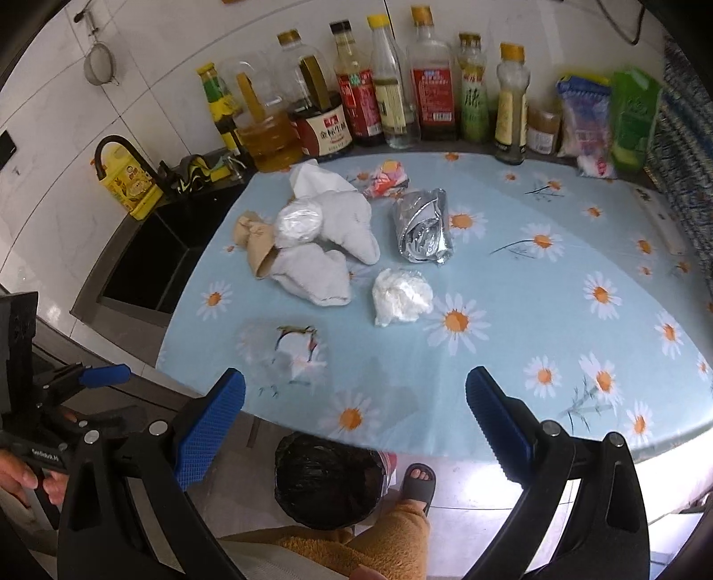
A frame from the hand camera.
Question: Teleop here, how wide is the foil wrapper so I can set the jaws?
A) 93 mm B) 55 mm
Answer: B) 55 mm

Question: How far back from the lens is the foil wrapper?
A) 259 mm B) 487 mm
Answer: A) 259 mm

